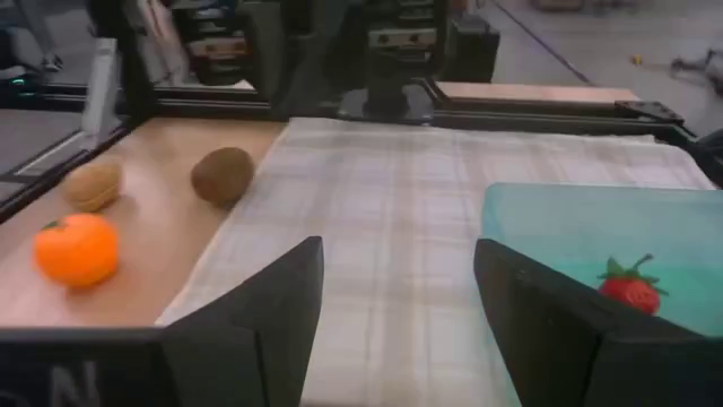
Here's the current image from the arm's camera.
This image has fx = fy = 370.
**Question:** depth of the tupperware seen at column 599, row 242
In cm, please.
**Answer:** The tupperware seen at column 599, row 242 sits about 28.6 centimetres away.

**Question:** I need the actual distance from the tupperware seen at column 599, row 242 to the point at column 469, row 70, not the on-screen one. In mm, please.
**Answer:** They're about 2207 millimetres apart.

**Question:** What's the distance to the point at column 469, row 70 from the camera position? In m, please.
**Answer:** It's about 2.265 metres away.

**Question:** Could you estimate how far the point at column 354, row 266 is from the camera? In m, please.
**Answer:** Maybe 0.295 metres.

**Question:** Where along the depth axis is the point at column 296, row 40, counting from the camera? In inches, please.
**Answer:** Around 9.0 inches.

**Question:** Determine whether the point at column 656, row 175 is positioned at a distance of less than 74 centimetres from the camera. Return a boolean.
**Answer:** true

